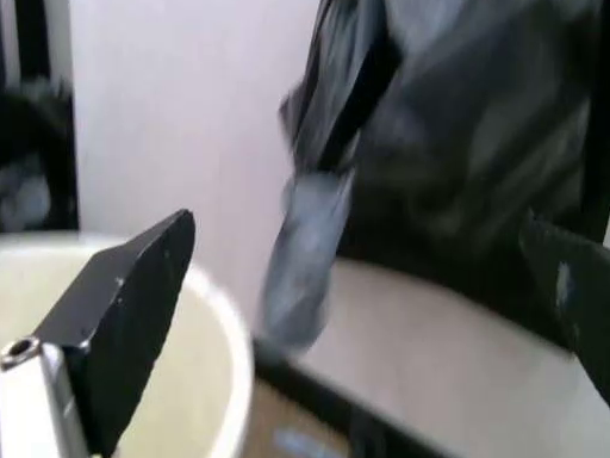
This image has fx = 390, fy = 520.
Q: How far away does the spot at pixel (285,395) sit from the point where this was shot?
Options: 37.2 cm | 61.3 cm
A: 61.3 cm
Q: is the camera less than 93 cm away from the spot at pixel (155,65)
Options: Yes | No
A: Yes
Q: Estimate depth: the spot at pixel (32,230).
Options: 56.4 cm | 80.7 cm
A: 80.7 cm
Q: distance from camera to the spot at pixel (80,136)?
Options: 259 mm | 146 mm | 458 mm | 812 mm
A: 812 mm
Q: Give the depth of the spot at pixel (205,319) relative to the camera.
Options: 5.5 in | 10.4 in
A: 10.4 in
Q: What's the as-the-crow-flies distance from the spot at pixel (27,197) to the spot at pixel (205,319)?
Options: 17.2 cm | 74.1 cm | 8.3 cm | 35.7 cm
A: 74.1 cm
